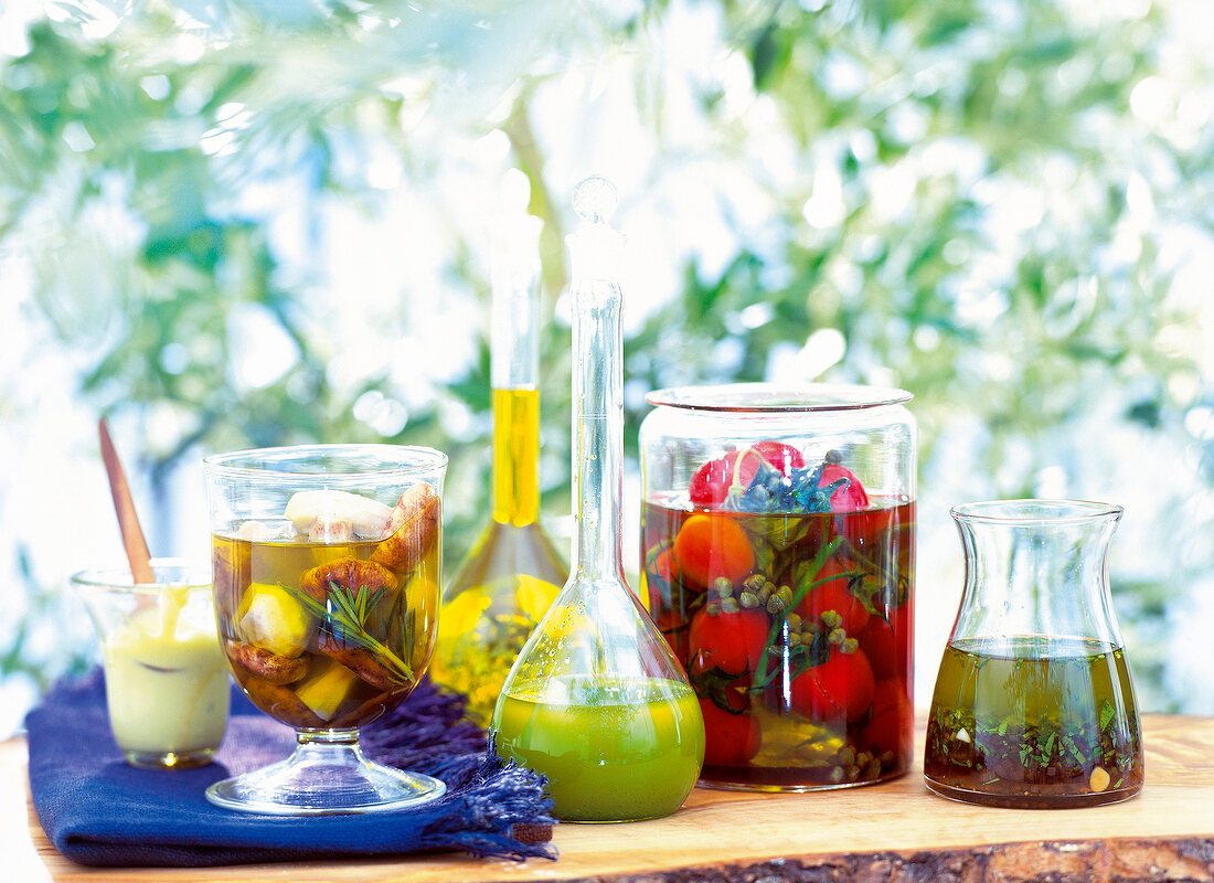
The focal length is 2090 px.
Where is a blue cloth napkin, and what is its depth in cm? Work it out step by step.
Position in the image: (211, 833)
Opposite edges: (29, 783), (550, 800)
Size in pixels = √((550 - 29)² + (800 - 783)²) = 521 px
Real size ≈ 21.9 cm
Distance from the camera = focal length × real size / size in pixels = 2090 × 21.9 / 521 = 87.9 cm
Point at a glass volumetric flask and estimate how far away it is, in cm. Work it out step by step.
Position in the image: (595, 620)
Opposite edges: (590, 179), (605, 820)
Size in pixels = √((605 - 590)² + (820 - 179)²) = 641 px
Real size ≈ 27.4 cm
Distance from the camera = focal length × real size / size in pixels = 2090 × 27.4 / 641 = 89.3 cm
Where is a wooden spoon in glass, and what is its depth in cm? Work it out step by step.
Position in the image: (125, 510)
Opposite edges: (100, 418), (146, 582)
Size in pixels = √((146 - 100)² + (582 - 418)²) = 170 px
Real size ≈ 8.1 cm
Distance from the camera = focal length × real size / size in pixels = 2090 × 8.1 / 170 = 99.6 cm
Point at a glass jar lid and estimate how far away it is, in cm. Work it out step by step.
Position in the image: (778, 397)
Opposite edges: (645, 397), (912, 397)
Size in pixels = 912 - 645 = 267 px
Real size ≈ 12.5 cm
Distance from the camera = focal length × real size / size in pixels = 2090 × 12.5 / 267 = 97.8 cm
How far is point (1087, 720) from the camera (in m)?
0.888
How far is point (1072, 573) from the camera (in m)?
0.906
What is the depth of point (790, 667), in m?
0.910
